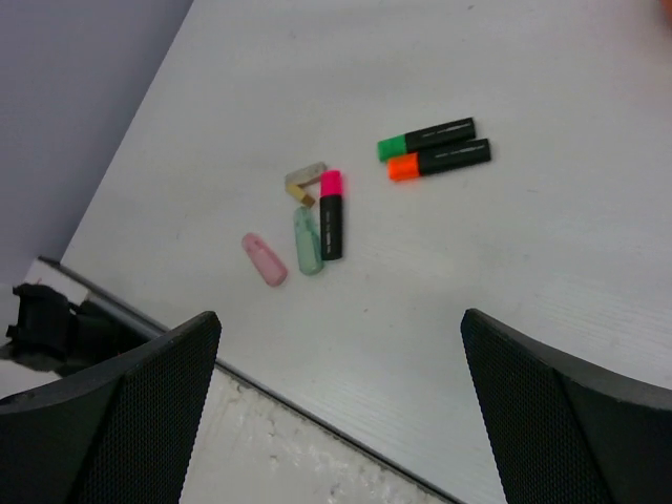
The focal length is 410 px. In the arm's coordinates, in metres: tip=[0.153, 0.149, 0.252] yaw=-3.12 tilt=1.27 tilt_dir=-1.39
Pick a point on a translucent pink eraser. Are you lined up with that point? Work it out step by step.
Translucent pink eraser: pixel (265, 259)
Where the gripper would land if it went straight down: (475, 367)
Gap right in the image ≈ -0.225 m
Gap up in the image ≈ 0.132 m
Image right, in the arm's axes = (cos(yaw), sin(yaw)) = (cos(-3.12), sin(-3.12)) = (-1.000, -0.022)
Image up, in the arm's axes = (-sin(yaw), cos(yaw)) = (0.022, -1.000)
Move = gap right × image right + gap up × image up = -0.225 × (-1.000, -0.022) + 0.132 × (0.022, -1.000) = (0.228, -0.127) m
Goal = tip + move = (0.153, 0.149) + (0.228, -0.127) = (0.381, 0.022) m
Distance to move = √(0.228² + (-0.127)²) = 0.261 m
Lined up (within 0.02 m)? 0.261 ≥ 0.02, so no
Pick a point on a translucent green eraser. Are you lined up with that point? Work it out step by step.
Translucent green eraser: pixel (309, 254)
Where the gripper would land if it went straight down: (475, 367)
Gap right in the image ≈ -0.164 m
Gap up in the image ≈ 0.129 m
Image right, in the arm's axes = (cos(yaw), sin(yaw)) = (cos(-3.12), sin(-3.12)) = (-1.000, -0.022)
Image up, in the arm's axes = (-sin(yaw), cos(yaw)) = (0.022, -1.000)
Move = gap right × image right + gap up × image up = -0.164 × (-1.000, -0.022) + 0.129 × (0.022, -1.000) = (0.167, -0.125) m
Goal = tip + move = (0.153, 0.149) + (0.167, -0.125) = (0.320, 0.024) m
Distance to move = √(0.167² + (-0.125)²) = 0.209 m
Lined up (within 0.02 m)? 0.209 ≥ 0.02, so no
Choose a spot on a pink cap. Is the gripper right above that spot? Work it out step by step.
Pink cap: pixel (330, 181)
Where the gripper would land if it went straight down: (475, 367)
Gap right in the image ≈ -0.136 m
Gap up in the image ≈ 0.211 m
Image right, in the arm's axes = (cos(yaw), sin(yaw)) = (cos(-3.12), sin(-3.12)) = (-1.000, -0.022)
Image up, in the arm's axes = (-sin(yaw), cos(yaw)) = (0.022, -1.000)
Move = gap right × image right + gap up × image up = -0.136 × (-1.000, -0.022) + 0.211 × (0.022, -1.000) = (0.141, -0.208) m
Goal = tip + move = (0.153, 0.149) + (0.141, -0.208) = (0.294, -0.059) m
Distance to move = √(0.141² + (-0.208)²) = 0.251 m
Lined up (within 0.02 m)? 0.251 ≥ 0.02, so no
